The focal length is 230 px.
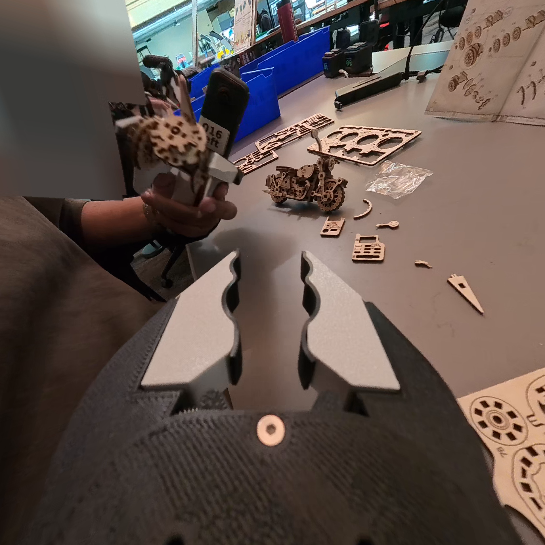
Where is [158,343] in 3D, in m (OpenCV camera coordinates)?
(-0.037, 0.023, 0.074)

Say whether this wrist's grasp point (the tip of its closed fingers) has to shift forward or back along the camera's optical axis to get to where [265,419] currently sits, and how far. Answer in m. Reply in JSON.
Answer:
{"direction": "back", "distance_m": 0.101}

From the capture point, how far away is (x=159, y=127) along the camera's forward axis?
0.153 metres

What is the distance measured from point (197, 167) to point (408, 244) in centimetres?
19.7

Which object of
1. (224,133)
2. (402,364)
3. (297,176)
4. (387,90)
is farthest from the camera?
(387,90)

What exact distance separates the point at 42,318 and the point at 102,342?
4.6cm

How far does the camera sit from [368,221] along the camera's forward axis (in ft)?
0.837

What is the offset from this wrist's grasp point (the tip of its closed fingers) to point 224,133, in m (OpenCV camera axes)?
(-0.058, -0.154, 0.124)

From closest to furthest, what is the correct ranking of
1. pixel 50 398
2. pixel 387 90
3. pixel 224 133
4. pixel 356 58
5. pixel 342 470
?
pixel 342 470, pixel 50 398, pixel 224 133, pixel 387 90, pixel 356 58

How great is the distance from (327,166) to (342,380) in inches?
10.41

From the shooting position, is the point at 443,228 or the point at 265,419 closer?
the point at 265,419

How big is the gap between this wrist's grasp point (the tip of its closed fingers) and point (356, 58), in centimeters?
75.8

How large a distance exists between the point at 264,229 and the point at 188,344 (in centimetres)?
25.6

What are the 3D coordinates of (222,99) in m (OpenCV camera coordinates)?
(-0.056, -0.194, 0.257)

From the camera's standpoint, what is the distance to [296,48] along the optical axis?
2.428 feet

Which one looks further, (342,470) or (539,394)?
(539,394)

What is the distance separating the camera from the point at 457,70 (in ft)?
0.991

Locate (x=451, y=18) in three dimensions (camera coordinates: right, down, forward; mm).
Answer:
(1170, -1657, 1492)

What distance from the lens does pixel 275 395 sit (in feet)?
0.560

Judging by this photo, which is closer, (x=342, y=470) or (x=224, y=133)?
(x=342, y=470)

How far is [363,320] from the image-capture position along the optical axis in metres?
0.083

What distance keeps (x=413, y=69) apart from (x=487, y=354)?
64.6cm

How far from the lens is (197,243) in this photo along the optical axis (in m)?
0.352

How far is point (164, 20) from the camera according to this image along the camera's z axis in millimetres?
4113

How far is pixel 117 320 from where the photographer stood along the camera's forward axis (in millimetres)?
229

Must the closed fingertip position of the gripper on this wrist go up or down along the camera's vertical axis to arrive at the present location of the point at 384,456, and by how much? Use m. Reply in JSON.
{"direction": "down", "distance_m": 0.052}

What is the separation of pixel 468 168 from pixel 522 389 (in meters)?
0.235
